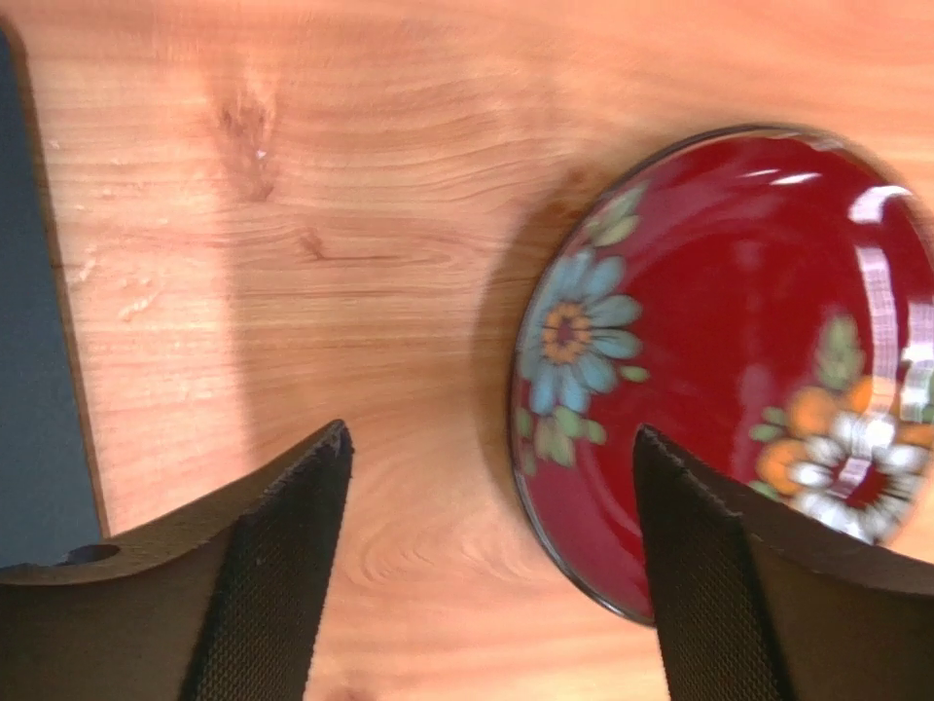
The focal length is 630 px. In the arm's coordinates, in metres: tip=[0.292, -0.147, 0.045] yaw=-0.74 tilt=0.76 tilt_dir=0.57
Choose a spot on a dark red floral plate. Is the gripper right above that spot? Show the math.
Dark red floral plate: pixel (741, 319)
Spot straight below the gripper: (457, 399)
Offset right in the image ≈ 0.090 m
Offset up in the image ≈ 0.024 m
Image right, in the arm's axes = (cos(yaw), sin(yaw)) = (cos(-0.74), sin(-0.74)) = (0.738, -0.674)
Image up, in the arm's axes = (-sin(yaw), cos(yaw)) = (0.674, 0.738)
Move = offset right · image right + offset up · image up = 0.090 · (0.738, -0.674) + 0.024 · (0.674, 0.738) = (0.083, -0.043) m
Target = tip + move = (0.292, -0.147) + (0.083, -0.043) = (0.375, -0.190) m
Distance to move = √(0.083² + (-0.043)²) = 0.093 m
Lined up (within 0.02 m)? 0.093 ≥ 0.02, so no
